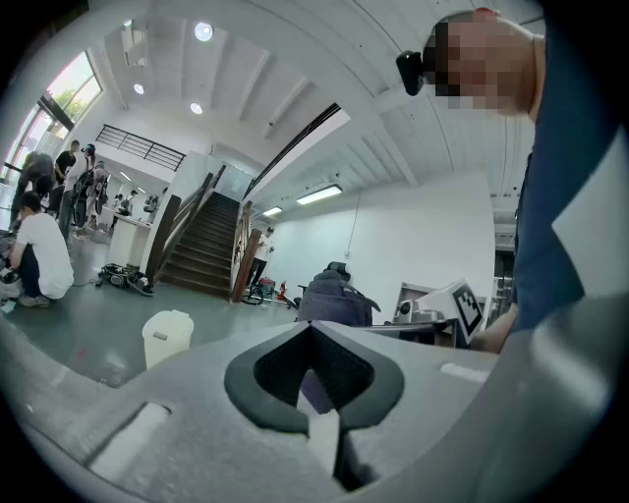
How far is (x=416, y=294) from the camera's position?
136.2 centimetres

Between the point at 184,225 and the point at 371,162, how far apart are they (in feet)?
12.988

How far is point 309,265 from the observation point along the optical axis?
10.055 ft

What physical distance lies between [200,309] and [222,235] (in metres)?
2.342

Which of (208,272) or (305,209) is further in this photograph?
(305,209)

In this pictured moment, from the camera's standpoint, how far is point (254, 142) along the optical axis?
5.577m

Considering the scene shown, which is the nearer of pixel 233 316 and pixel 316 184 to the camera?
pixel 233 316

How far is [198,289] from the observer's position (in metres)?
1.977

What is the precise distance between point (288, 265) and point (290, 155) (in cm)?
248.2

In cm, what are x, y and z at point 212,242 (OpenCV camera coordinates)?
(-225.7, -14.9, 299.8)

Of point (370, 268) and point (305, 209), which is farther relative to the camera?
point (305, 209)

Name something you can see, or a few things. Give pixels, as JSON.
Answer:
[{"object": "cloth", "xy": [333, 293]}]

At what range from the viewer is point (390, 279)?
1692 mm

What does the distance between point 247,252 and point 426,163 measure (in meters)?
2.942

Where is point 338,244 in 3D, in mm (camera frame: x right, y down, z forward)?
(467, -82, 2613)

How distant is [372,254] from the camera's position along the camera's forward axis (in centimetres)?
200.3

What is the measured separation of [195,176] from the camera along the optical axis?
7.746ft

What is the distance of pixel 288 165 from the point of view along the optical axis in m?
2.196
